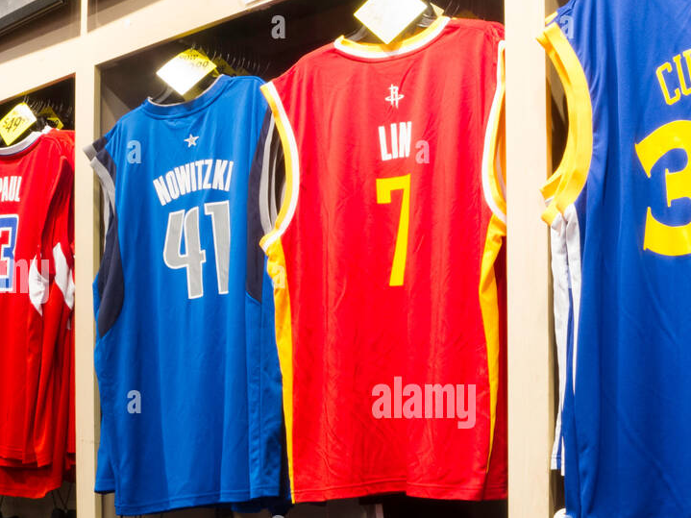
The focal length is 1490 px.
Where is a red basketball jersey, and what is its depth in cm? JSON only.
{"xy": [390, 265], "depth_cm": 244.7}
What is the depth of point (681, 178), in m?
2.13
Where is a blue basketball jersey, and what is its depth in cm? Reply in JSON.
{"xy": [187, 308], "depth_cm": 271.1}
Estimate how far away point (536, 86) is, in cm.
224.2
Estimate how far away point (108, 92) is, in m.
2.93
